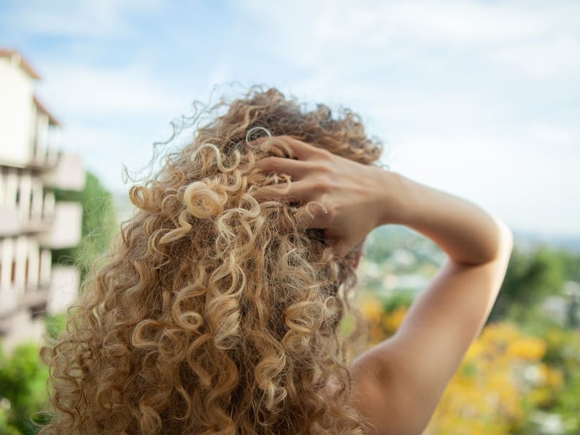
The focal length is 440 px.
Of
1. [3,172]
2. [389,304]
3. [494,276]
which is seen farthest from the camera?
[389,304]

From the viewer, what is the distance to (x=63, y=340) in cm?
64

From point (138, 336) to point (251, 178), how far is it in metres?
0.23

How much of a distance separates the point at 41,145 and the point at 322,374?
2.67m

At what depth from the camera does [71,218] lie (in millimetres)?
3091

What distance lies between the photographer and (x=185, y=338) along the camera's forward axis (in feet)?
1.62

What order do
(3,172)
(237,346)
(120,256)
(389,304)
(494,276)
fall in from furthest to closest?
(389,304) → (3,172) → (494,276) → (120,256) → (237,346)

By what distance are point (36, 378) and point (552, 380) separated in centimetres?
385

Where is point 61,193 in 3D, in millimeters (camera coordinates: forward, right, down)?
(3520, -1847, -191)

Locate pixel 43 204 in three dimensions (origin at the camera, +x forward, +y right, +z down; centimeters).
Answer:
(275, -156, -8)

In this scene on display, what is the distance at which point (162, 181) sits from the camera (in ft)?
1.96

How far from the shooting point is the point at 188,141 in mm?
664

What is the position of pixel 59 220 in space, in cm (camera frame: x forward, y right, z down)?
(293, -155, 2)

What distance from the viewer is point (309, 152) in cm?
61

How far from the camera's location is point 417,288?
4.37 meters

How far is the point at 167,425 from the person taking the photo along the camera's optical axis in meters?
0.53

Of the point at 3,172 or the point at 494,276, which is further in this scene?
the point at 3,172

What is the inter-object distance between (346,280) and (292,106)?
0.29 metres

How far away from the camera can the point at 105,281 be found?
61cm

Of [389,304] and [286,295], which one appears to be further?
[389,304]

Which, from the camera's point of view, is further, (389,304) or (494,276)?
(389,304)

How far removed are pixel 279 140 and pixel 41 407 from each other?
916 mm

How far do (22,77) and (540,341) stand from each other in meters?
4.39
